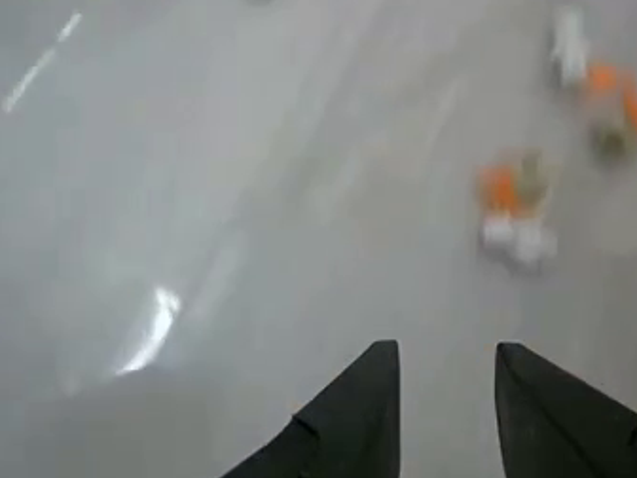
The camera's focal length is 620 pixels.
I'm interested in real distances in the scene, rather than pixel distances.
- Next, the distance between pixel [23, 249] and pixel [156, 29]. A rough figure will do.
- 8 cm
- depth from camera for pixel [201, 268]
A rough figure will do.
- 19 cm
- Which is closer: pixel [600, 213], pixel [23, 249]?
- Pixel [23, 249]
